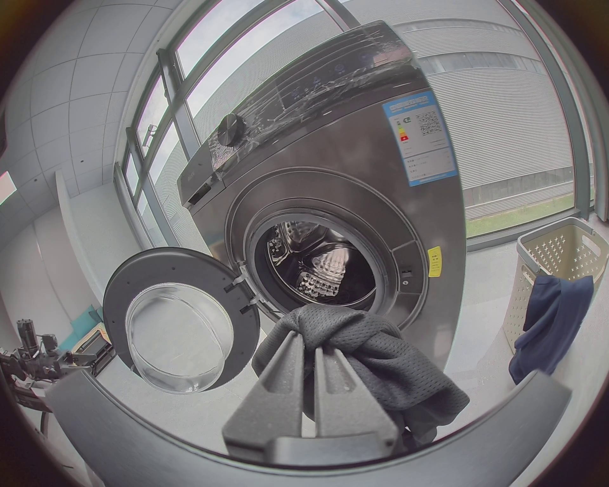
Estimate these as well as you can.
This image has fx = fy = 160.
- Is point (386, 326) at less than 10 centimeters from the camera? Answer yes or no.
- yes
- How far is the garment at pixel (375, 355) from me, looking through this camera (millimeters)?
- 69 millimeters
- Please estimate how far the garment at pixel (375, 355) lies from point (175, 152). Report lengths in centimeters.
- 219.1 centimeters
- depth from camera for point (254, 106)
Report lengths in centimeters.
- 21.1 centimeters
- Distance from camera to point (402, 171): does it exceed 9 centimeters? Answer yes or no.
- yes
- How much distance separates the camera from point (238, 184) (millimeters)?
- 297 millimeters
